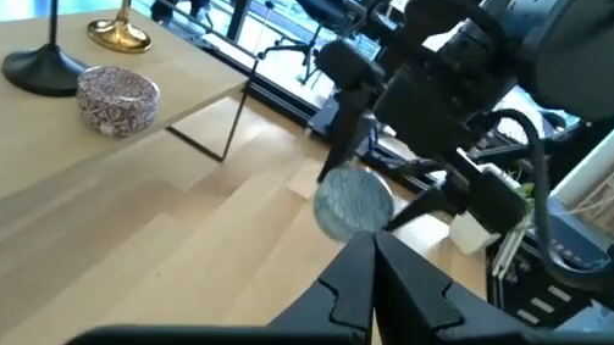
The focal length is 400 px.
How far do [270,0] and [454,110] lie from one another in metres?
2.41

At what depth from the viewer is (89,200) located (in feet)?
1.57

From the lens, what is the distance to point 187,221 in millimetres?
510

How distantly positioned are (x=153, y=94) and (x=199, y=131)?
1.015ft

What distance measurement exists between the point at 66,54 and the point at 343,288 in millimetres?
408

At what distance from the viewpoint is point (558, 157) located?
0.64m

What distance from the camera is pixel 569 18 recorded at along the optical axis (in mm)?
179

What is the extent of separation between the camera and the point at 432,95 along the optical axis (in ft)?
0.76

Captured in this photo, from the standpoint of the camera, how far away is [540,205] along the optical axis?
29.6 centimetres

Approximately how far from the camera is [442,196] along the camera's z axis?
278 millimetres

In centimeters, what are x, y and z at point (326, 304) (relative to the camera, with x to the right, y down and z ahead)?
(0.3, 2.2, 6.4)

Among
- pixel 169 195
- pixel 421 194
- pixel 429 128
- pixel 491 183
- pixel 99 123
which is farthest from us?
pixel 169 195

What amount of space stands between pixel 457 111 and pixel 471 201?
0.07m

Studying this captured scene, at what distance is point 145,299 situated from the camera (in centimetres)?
41.2

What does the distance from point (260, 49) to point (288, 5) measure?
0.39 meters

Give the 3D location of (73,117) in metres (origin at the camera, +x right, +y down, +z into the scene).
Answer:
(-0.201, -0.047, 0.355)

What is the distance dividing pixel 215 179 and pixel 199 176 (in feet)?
0.07

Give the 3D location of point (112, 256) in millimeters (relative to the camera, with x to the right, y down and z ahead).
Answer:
(-208, 91, 435)

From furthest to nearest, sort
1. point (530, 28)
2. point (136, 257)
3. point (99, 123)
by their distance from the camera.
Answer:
point (136, 257) → point (99, 123) → point (530, 28)

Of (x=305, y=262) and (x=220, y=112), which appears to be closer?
(x=305, y=262)

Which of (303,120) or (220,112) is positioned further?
(303,120)

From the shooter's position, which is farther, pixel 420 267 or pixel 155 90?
pixel 155 90

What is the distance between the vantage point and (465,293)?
0.07 meters
